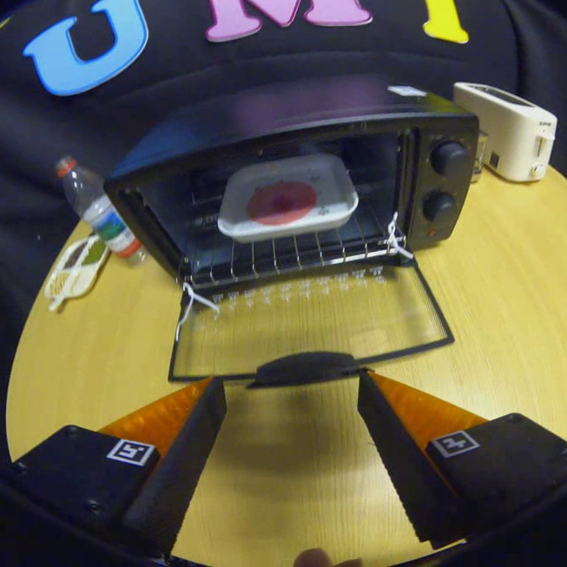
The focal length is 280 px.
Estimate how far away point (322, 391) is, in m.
0.240
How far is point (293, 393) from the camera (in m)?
0.242
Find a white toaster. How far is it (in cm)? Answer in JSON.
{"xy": [509, 130], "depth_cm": 31.5}
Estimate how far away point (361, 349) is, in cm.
26.2
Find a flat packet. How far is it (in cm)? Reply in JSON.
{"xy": [76, 272], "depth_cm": 42.8}
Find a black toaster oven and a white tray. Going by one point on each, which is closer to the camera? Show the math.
Black toaster oven: pixel (300, 185), depth ≈ 33.6 cm
White tray: pixel (326, 218), depth ≈ 28.5 cm
Compare the depths: 28.5 < 33.6
Closer to the camera: white tray
